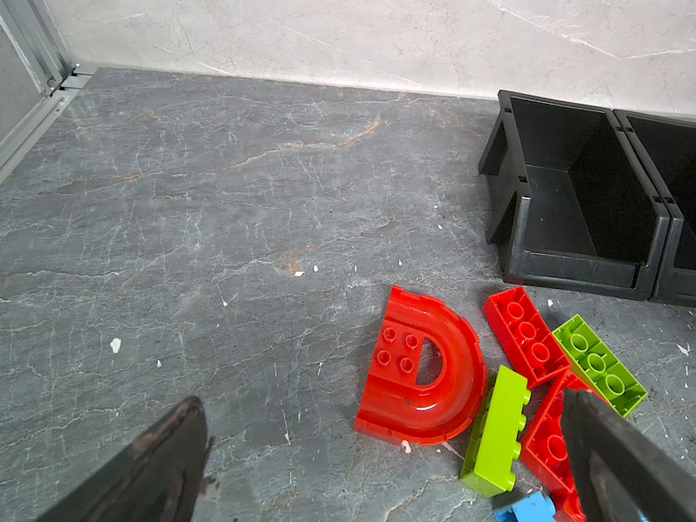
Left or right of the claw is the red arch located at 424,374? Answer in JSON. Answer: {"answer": "right"}
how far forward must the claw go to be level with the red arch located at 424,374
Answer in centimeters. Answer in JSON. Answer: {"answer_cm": 12.3}
